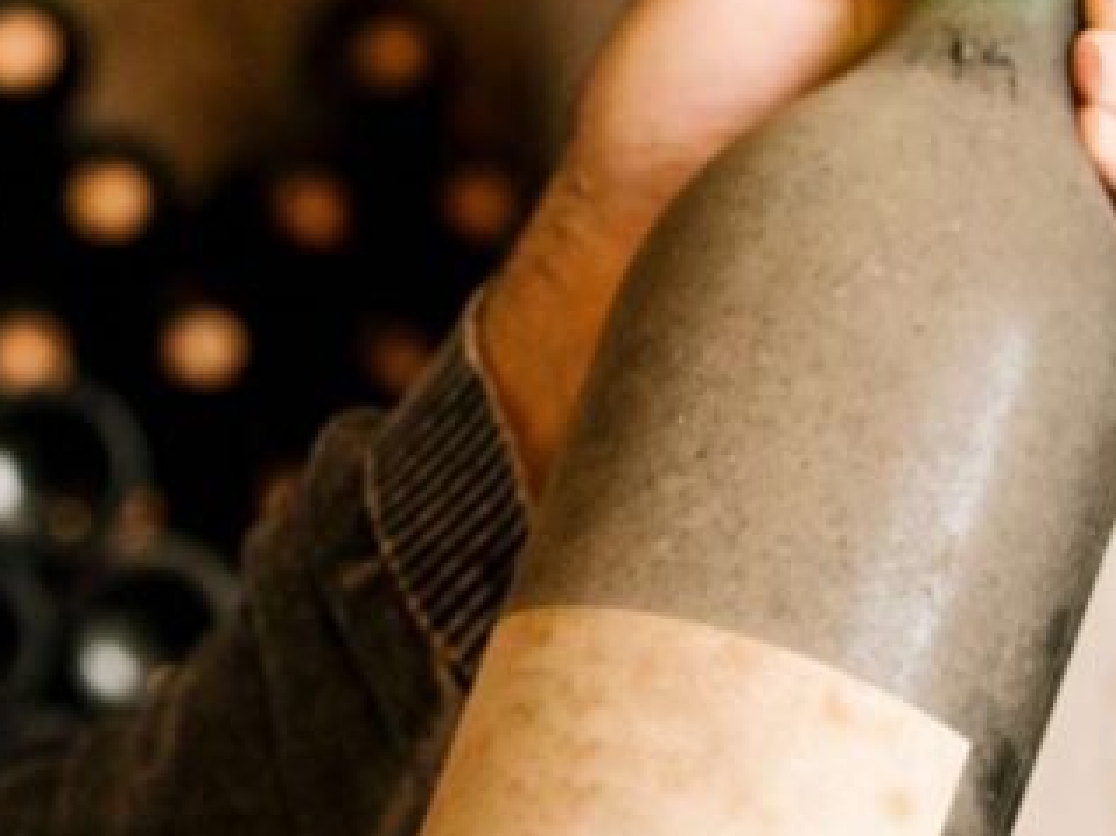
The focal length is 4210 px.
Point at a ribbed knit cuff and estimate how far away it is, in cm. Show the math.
Position in the image: (449, 505)
Opposite edges: (460, 680), (467, 313)
Apparent size = √((467 - 460)² + (680 - 313)²) = 367 px
Physical size ≈ 8.4 cm
Distance from the camera = focal length × physical size / apparent size = 4210 × 8.4 / 367 = 96.4 cm
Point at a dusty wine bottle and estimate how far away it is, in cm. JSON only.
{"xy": [764, 697], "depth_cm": 74.0}
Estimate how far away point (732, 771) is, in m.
0.73
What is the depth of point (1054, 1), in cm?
84.1
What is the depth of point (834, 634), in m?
0.75
